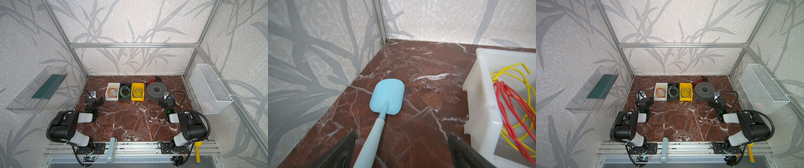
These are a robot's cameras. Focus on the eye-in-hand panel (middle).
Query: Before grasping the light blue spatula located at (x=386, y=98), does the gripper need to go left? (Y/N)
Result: Y
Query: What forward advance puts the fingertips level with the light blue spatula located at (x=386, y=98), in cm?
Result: 10.9 cm ahead.
